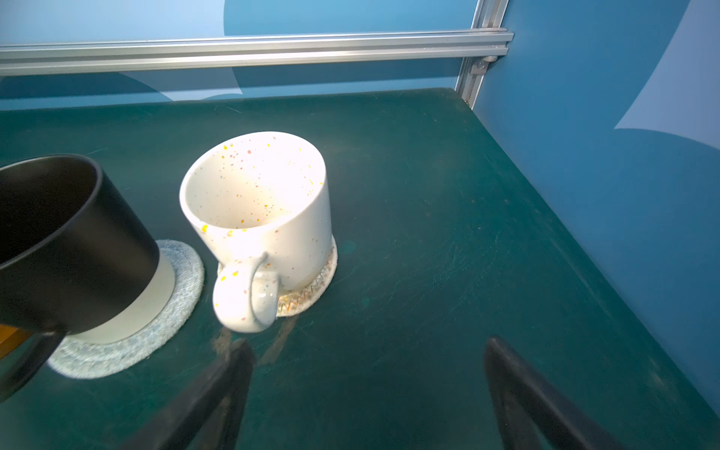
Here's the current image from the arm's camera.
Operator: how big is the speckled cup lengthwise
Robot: 11.2 cm
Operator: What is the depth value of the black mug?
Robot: 13.3 cm
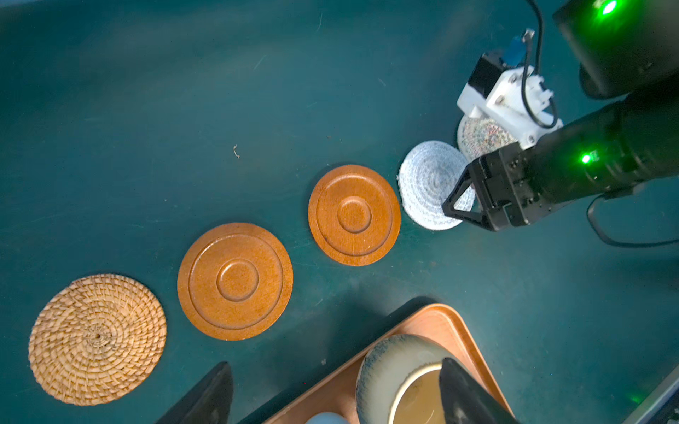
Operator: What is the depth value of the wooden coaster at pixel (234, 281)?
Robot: 23.9 cm
